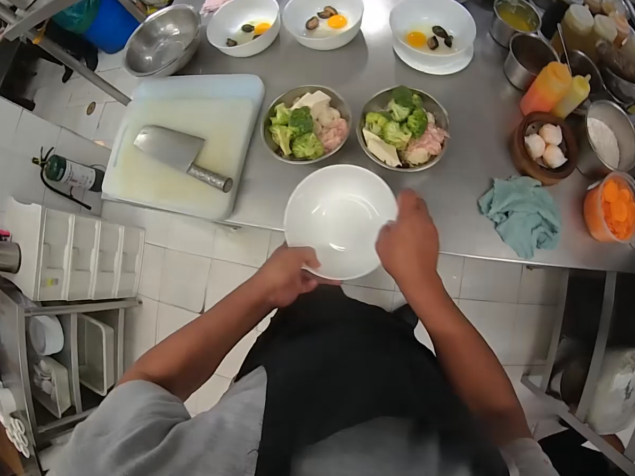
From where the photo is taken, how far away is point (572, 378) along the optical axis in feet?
3.49

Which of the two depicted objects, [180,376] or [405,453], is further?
[180,376]

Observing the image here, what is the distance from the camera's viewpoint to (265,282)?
18.48 inches

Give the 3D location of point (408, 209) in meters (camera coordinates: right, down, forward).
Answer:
(0.134, -0.040, 0.466)

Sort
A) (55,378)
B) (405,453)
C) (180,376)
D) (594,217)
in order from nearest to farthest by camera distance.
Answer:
(405,453) < (180,376) < (594,217) < (55,378)

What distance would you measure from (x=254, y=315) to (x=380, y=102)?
46.0cm

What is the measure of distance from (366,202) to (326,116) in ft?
0.62

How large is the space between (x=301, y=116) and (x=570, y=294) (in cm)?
120.0

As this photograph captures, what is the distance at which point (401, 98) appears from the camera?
0.54 metres

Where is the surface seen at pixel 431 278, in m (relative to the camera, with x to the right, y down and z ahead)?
(0.157, 0.059, 0.433)

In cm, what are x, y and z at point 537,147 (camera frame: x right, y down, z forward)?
(42.3, -16.2, 50.8)

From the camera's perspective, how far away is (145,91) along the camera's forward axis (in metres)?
0.71

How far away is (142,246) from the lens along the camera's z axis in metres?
1.59

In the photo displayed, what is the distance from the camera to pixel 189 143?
0.66 meters

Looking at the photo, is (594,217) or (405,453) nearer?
(405,453)

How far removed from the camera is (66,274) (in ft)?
3.57

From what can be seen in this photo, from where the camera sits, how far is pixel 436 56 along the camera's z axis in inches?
22.81

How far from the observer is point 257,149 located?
681mm

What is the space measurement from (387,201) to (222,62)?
0.57 meters

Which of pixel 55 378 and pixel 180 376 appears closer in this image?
pixel 180 376

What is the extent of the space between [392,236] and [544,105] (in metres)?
0.42

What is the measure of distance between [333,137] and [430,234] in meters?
0.26

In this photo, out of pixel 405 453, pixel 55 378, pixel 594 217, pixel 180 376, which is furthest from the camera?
pixel 55 378
